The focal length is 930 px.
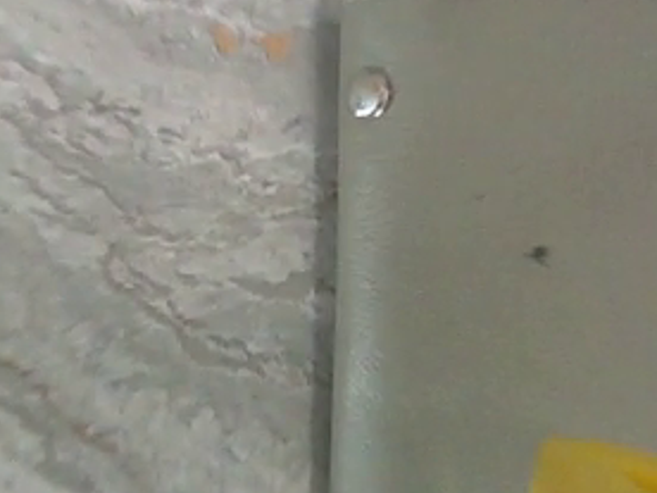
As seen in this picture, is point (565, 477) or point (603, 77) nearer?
point (565, 477)

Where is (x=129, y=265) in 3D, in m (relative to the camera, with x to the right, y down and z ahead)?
(-0.028, 0.003, 0.131)

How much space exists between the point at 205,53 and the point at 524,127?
4.5 centimetres

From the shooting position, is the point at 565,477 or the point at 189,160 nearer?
the point at 565,477

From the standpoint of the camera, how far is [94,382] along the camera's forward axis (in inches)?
5.17

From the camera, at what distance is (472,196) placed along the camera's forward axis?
0.124 meters

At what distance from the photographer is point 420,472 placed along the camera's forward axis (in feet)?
0.426

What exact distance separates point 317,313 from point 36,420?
43mm

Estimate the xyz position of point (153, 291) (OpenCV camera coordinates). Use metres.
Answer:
(-0.025, 0.006, 0.132)

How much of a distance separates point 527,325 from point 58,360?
0.209 feet

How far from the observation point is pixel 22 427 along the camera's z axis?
12.9 centimetres

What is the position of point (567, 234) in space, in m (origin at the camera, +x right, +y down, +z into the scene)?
(0.030, -0.002, 0.125)

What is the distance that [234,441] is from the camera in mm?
138

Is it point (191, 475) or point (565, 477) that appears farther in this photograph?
point (191, 475)

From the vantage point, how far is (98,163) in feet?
0.421

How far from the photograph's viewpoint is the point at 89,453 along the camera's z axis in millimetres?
132

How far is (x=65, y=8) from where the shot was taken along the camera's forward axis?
0.125 m

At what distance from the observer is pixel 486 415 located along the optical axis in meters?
0.128

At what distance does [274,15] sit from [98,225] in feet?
0.129

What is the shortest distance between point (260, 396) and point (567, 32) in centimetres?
6.6

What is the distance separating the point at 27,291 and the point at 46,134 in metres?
0.022
